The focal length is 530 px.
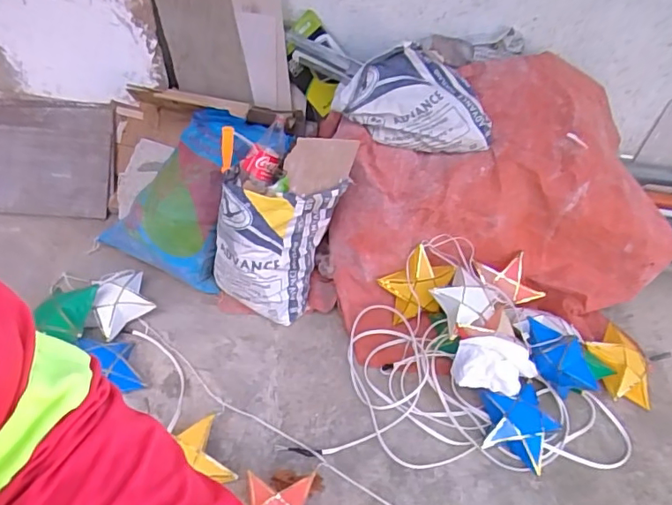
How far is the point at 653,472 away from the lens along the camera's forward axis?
1517mm

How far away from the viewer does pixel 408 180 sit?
177.0 cm

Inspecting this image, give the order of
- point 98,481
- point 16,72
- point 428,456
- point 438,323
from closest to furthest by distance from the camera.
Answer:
point 98,481, point 428,456, point 438,323, point 16,72

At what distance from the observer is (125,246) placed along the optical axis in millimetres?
1693

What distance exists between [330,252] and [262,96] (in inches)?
28.57

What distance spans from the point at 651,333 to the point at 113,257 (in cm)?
192.5

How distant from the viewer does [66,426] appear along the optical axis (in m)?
0.29

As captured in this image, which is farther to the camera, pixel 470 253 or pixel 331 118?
pixel 331 118

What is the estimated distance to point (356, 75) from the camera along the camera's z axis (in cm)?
172.8

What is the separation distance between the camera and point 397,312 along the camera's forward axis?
1727 millimetres

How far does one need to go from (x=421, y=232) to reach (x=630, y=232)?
2.231 feet

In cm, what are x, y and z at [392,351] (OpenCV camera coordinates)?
(18.1, 31.6, 168.2)

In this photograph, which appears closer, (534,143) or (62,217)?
(534,143)

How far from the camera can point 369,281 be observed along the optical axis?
175.9 cm

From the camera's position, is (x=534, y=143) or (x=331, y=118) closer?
(x=534, y=143)

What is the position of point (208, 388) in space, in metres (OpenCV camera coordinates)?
(-0.370, 0.395, 1.529)

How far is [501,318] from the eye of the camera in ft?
5.28

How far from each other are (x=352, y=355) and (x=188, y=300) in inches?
22.88

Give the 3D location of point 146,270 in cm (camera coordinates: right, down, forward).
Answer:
(-64.1, 6.1, 178.7)

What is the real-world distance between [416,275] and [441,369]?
31.0 centimetres

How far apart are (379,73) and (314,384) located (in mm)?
1012

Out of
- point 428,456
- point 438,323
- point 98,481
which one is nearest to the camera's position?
point 98,481

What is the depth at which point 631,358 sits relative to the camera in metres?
1.65
